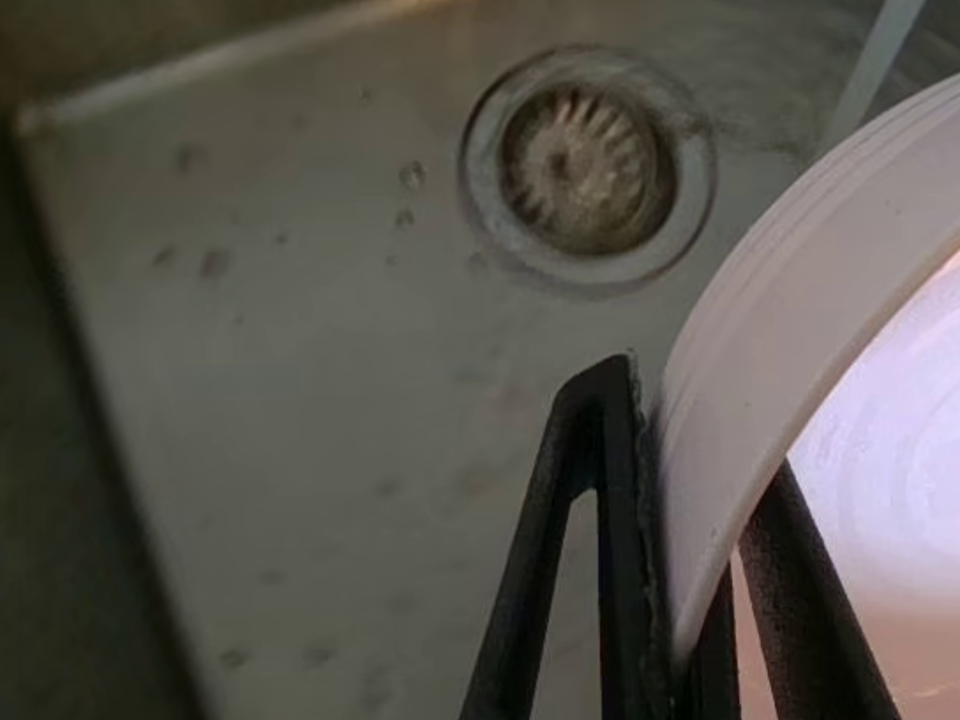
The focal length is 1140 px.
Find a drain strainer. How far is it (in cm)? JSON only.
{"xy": [585, 138], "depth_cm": 52.7}
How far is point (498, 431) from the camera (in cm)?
50.6
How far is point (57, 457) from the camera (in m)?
0.424
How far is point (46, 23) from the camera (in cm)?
46.2
